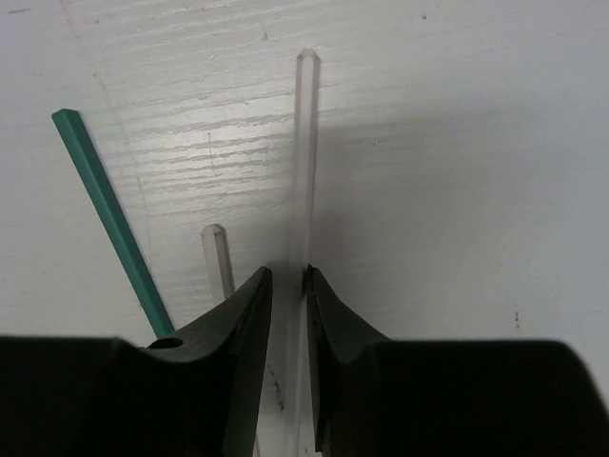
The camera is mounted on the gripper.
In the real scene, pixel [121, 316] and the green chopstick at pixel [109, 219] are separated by 41 mm, point to point.
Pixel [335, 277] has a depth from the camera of 151 mm.
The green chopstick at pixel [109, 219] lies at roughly 143 mm from the camera.
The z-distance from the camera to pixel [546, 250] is 150 mm.
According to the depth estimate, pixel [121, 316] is 153 mm from the camera.
